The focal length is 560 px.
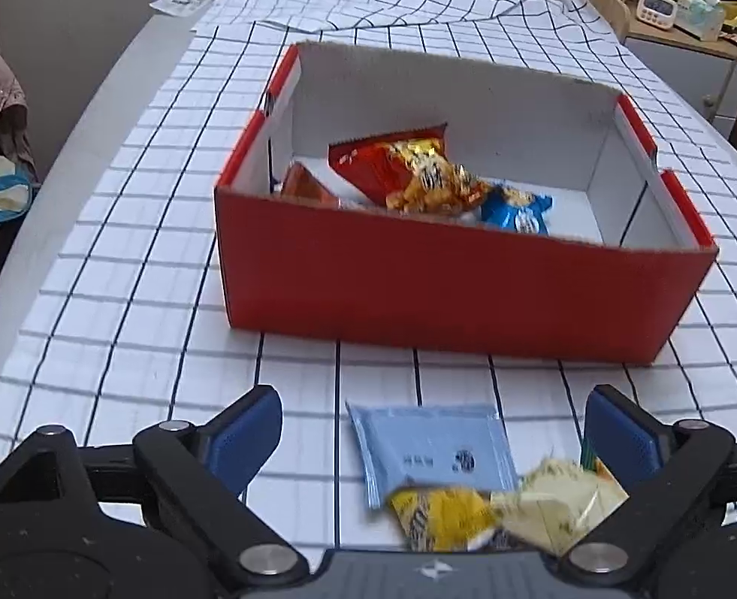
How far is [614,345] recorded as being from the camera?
0.334 meters

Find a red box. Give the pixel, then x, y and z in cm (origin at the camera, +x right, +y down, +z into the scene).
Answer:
[456, 284], at (4.7, -0.8, 29.9)

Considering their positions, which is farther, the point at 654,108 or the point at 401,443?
the point at 654,108

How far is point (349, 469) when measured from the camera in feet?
0.952

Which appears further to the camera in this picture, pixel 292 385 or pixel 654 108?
pixel 654 108

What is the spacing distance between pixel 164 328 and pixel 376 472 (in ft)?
0.541

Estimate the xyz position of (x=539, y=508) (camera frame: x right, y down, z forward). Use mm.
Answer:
(76, 97, 238)

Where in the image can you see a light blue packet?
(432, 449)

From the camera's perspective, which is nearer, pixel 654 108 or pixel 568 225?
pixel 568 225

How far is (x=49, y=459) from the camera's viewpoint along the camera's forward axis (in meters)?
0.085

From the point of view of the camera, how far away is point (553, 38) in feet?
2.656

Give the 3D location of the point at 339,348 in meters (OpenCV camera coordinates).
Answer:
(-0.018, 0.030, 0.346)

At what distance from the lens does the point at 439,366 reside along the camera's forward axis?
13.49 inches

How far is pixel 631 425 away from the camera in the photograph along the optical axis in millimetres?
110

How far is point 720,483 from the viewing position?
0.262 feet

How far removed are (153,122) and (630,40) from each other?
807mm

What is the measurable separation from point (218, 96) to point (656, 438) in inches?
22.32

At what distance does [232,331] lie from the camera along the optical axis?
1.144ft

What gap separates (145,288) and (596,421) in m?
0.317
